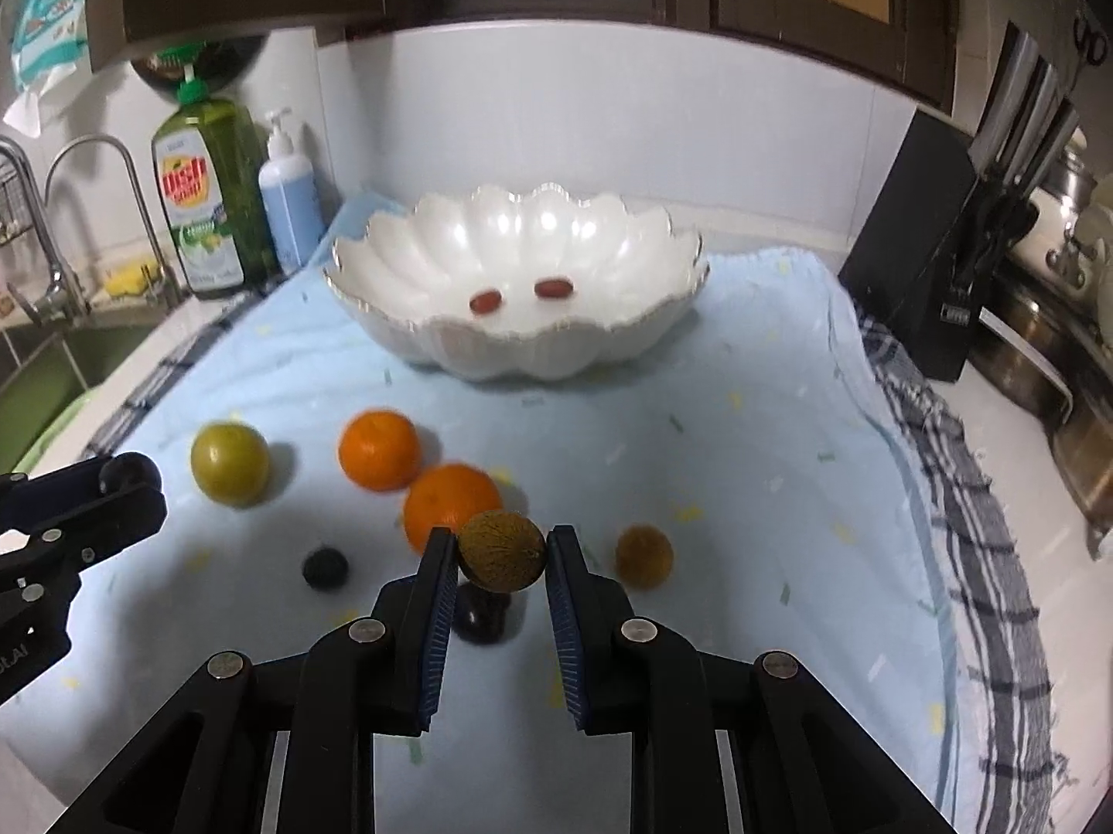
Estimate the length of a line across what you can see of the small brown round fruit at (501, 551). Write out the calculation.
Physical size: about 2.1 cm
Opposite edges: (501, 510), (501, 592)
Size in the image = 592 - 510 = 82 px
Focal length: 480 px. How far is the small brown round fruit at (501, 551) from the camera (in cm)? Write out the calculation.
Distance = focal length * physical size / size in the image = 480 * 2.1 / 82 = 12.3 cm
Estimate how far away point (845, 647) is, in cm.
15.7
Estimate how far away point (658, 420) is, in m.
0.279
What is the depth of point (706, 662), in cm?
7.2
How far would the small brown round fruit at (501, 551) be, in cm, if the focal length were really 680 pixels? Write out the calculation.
Distance = focal length * physical size / size in the image = 680 * 2.1 / 82 = 17.4 cm
